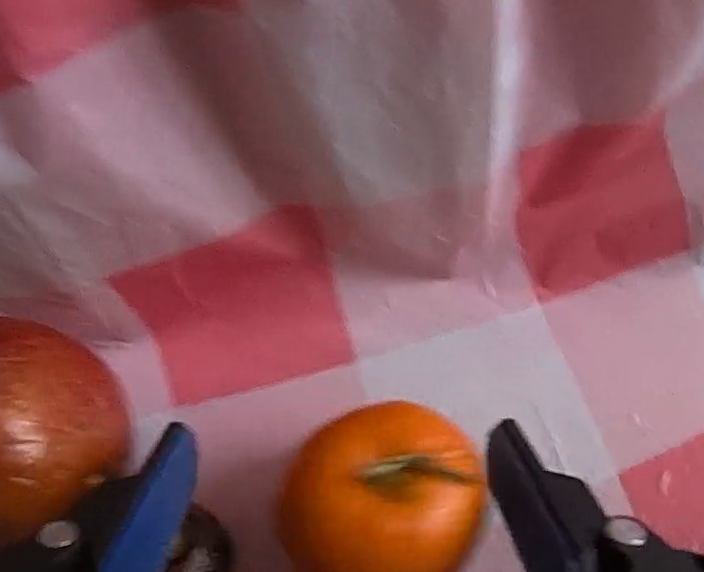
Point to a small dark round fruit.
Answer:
(201,567)

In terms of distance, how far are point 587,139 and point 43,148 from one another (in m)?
0.13

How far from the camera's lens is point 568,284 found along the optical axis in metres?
0.15

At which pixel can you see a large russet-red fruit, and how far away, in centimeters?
(15, 429), 9.0 centimeters

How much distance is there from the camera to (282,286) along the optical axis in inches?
5.58

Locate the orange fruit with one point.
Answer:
[382,501]

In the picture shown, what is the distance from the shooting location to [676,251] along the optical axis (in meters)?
0.14

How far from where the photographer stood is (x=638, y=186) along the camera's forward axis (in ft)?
0.45

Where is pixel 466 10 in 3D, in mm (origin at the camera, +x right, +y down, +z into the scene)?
(20, -49, 80)

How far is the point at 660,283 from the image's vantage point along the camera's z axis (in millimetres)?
141

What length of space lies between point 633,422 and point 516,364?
38mm

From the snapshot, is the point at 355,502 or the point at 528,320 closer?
the point at 355,502

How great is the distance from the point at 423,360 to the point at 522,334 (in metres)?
0.03

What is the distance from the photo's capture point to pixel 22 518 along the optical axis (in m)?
0.09

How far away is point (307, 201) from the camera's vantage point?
0.389 feet

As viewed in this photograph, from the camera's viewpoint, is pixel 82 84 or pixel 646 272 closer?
pixel 82 84

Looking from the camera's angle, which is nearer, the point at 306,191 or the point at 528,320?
the point at 306,191

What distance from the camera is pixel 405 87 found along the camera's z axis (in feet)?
0.30

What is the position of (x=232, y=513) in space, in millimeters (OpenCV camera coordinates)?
(-32, 61, 126)

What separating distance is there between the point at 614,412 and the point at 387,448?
0.07 metres
